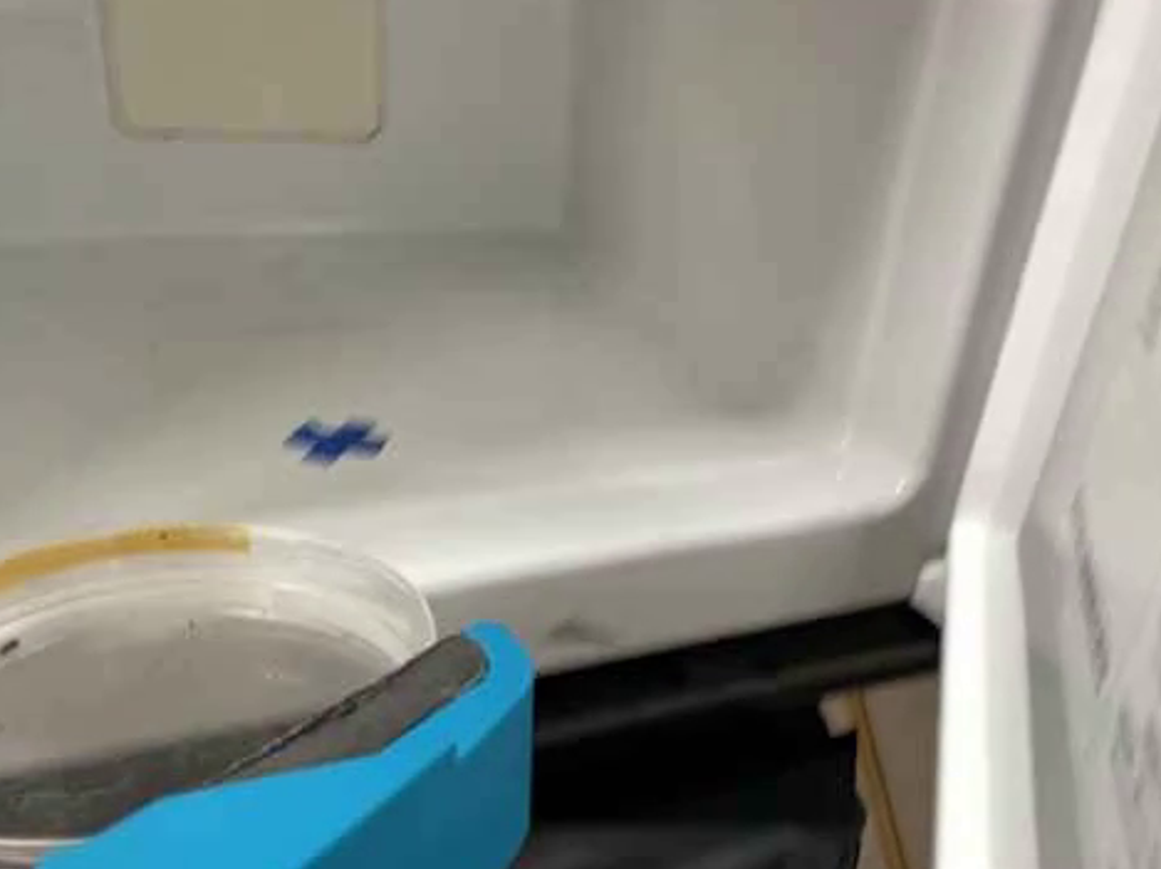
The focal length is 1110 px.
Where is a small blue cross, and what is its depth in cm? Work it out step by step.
Position in the image: (335, 439)
Endpoints: (285, 443), (387, 443)
Span in the image = 387 - 285 = 102 px
Actual span ≈ 2.7 cm
Distance from the camera = focal length × actual span / span in the image = 1110 × 2.7 / 102 = 29.4 cm
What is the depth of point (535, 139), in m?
0.46
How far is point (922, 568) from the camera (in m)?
0.32
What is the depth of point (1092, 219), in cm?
24.1
